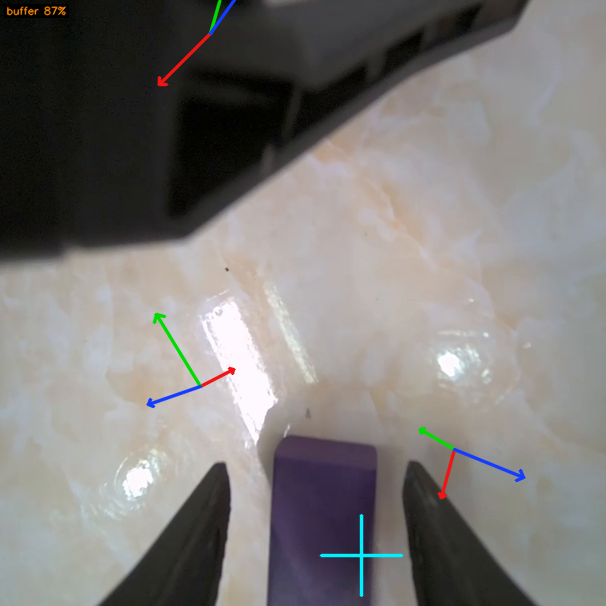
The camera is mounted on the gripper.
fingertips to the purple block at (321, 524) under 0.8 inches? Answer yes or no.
Yes.
